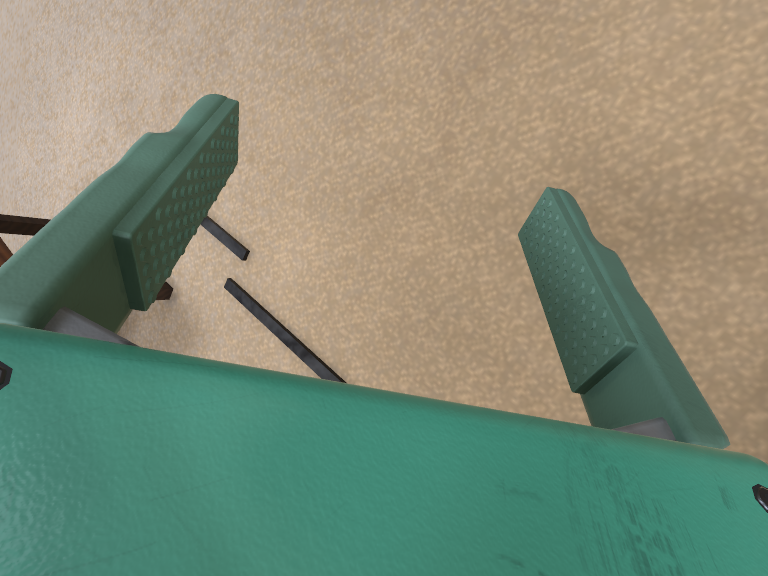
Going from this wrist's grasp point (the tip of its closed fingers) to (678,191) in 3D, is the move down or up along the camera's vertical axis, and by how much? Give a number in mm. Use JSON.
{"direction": "up", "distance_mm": 111}

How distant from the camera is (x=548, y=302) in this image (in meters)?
0.126

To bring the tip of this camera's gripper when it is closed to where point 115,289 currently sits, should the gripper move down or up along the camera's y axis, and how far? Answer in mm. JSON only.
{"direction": "down", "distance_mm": 39}

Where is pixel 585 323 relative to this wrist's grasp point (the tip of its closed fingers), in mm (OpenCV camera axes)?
(50, 48, -34)

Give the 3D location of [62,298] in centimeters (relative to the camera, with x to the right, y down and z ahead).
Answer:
(-5.1, 0.2, 6.4)

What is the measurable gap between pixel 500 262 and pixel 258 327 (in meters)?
0.651

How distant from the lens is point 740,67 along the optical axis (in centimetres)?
59.3

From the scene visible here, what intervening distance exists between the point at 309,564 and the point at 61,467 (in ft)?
0.078

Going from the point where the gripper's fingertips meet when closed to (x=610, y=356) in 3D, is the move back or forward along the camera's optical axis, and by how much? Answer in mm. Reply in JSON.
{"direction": "back", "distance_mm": 45}

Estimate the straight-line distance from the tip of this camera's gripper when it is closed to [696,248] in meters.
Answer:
0.676

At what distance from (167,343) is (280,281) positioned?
51.1cm

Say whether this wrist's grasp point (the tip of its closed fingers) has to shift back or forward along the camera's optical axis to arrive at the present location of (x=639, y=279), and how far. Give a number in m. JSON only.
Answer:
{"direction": "forward", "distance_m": 0.518}

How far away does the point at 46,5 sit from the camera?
1.609m

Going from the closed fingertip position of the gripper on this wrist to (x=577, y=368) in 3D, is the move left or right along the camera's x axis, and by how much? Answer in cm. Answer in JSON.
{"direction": "right", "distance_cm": 4.7}

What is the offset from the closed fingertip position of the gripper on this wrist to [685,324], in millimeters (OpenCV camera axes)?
(464, 96, 490)

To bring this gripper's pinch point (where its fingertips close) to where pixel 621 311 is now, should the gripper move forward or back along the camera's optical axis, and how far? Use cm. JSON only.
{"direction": "back", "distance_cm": 4.1}

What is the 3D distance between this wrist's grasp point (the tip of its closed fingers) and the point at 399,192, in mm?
745

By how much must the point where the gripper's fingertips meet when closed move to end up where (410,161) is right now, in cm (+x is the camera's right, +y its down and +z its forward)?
(5.2, -22.6, 71.2)

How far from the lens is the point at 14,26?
1.752m

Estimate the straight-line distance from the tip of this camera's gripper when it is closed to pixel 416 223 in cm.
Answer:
71.8
